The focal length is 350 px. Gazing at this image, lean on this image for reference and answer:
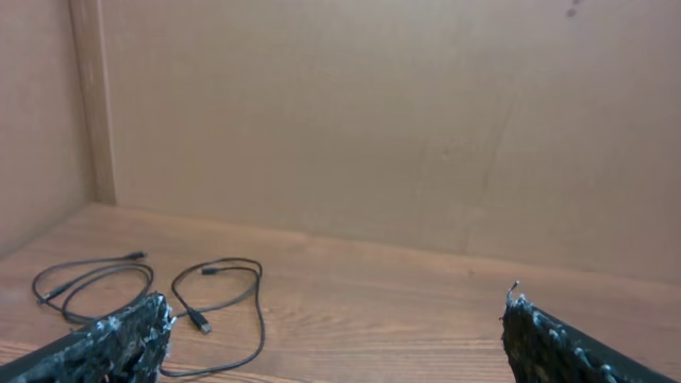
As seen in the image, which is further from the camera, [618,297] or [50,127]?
[618,297]

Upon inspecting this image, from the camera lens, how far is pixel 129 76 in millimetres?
691

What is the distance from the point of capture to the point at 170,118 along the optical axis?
2.361 feet

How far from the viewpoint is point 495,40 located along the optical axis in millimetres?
636

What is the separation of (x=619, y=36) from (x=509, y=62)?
0.196 m

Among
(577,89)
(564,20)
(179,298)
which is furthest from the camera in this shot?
(577,89)

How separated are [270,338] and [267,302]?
0.252 feet

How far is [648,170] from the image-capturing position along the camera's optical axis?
2.344 ft

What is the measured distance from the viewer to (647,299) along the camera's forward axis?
734mm

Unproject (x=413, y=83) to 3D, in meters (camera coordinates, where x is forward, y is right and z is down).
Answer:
(0.671, 0.140, -0.212)

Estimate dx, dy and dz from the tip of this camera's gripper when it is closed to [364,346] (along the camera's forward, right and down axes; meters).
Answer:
(0.426, 0.036, 0.199)

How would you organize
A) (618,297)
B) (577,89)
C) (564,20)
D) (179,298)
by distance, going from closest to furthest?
1. (179,298)
2. (564,20)
3. (577,89)
4. (618,297)

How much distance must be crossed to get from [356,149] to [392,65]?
0.587ft

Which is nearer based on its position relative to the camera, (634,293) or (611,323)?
(611,323)

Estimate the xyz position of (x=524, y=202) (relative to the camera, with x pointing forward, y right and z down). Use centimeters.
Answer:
(75.5, 40.1, 2.2)

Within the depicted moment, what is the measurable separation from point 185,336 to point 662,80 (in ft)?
3.096

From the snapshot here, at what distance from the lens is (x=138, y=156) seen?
0.755m

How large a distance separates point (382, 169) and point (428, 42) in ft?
0.862

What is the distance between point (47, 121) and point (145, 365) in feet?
2.626

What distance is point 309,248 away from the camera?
0.739 metres

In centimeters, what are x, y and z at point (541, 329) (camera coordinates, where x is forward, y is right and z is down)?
(7.8, 4.6, 3.1)

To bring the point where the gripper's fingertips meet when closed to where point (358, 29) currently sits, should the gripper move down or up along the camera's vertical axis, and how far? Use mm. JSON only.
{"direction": "up", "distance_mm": 337}

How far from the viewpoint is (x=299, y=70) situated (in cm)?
67.2

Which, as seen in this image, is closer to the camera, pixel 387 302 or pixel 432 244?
pixel 387 302

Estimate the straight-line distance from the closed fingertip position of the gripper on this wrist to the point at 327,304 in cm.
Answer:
52.2

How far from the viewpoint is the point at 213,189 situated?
30.54 inches

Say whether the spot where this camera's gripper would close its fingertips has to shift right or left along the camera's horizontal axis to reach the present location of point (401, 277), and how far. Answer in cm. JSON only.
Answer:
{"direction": "right", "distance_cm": 12.1}
